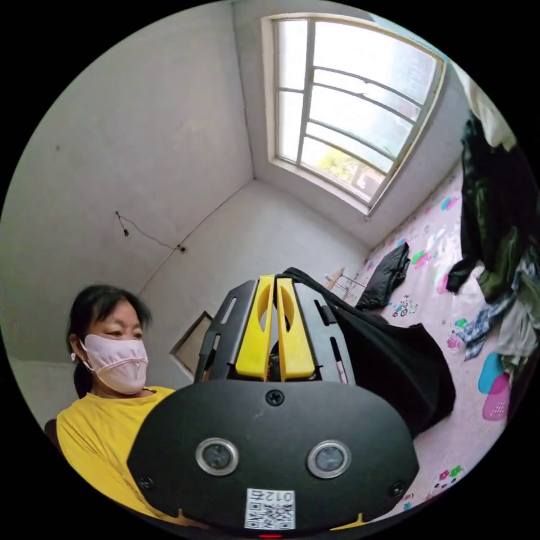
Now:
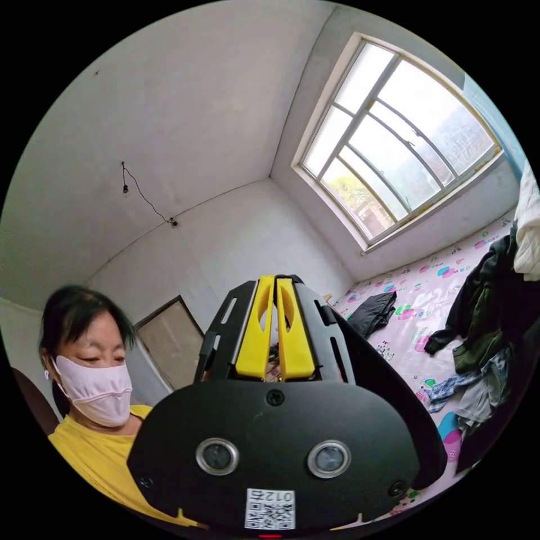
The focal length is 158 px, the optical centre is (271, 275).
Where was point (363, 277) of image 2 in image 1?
[375, 241]
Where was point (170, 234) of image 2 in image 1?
[181, 260]
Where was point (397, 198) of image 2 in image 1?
[378, 151]
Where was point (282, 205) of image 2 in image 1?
[274, 200]
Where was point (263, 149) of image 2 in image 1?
[237, 155]
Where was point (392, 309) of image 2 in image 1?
[407, 260]
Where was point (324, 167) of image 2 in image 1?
[299, 150]
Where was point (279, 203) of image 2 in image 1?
[271, 198]
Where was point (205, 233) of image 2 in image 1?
[212, 249]
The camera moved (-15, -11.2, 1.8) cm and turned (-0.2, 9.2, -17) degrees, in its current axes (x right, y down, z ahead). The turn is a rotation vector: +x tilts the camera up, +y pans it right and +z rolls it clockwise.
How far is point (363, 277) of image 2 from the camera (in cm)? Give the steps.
Match in image 1: (375, 241)
Lens distortion: too large to triangulate
Depth ≈ 230.1 cm
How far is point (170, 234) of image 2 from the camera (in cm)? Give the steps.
Match in image 1: (181, 260)
Lens distortion: too large to triangulate
Depth ≈ 209.2 cm
